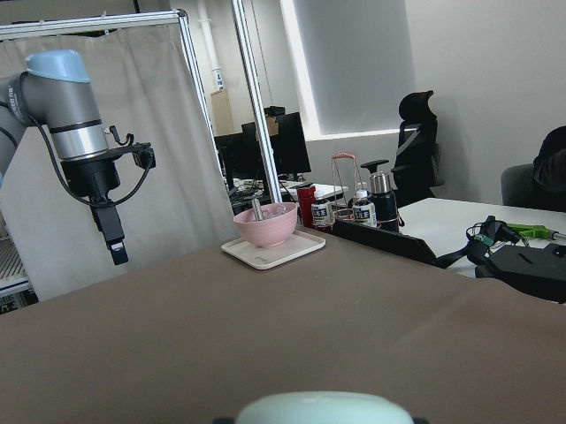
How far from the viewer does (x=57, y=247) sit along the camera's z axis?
1.688 metres

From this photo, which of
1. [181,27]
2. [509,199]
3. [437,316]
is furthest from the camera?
[181,27]

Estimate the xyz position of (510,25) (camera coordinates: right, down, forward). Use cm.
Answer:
(131.4, -107.7, 236.1)

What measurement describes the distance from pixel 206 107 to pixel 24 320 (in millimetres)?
1190

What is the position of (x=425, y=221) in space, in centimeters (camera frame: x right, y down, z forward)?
(50.1, 3.8, 144.7)

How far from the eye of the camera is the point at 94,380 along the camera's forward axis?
0.701m

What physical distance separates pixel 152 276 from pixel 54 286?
78.0 centimetres

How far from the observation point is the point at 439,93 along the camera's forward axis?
114.69 inches

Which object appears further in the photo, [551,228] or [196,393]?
[551,228]

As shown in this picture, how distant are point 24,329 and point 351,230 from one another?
0.860 metres

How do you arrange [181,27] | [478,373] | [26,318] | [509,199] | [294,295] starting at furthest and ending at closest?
[181,27] → [509,199] → [26,318] → [294,295] → [478,373]

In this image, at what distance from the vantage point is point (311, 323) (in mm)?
735

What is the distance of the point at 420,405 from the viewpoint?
1.625 ft

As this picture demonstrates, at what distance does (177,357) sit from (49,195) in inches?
49.46

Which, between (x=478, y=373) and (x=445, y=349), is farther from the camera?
(x=445, y=349)

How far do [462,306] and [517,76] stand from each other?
7.356ft

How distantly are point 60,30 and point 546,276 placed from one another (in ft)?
5.920

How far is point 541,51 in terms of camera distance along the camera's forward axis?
225.5 cm

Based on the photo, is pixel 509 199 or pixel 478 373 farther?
pixel 509 199

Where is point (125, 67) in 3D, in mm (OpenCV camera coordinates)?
(-676, -609, 1738)

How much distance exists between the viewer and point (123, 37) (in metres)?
1.723

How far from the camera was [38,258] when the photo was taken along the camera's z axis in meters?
1.659

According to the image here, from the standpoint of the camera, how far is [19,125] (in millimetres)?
584
